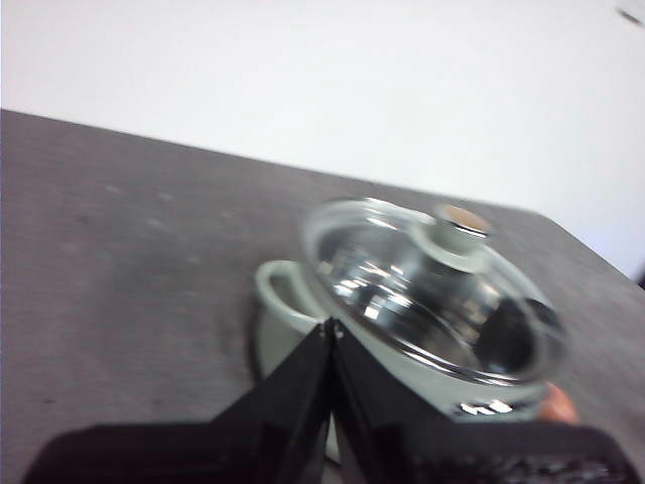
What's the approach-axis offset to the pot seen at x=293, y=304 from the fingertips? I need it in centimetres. 18.5
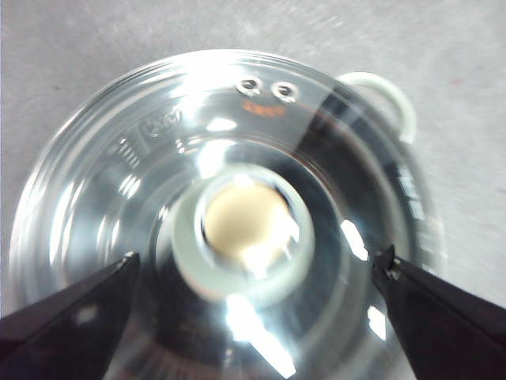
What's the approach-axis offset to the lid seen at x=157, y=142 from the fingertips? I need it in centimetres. 14.2
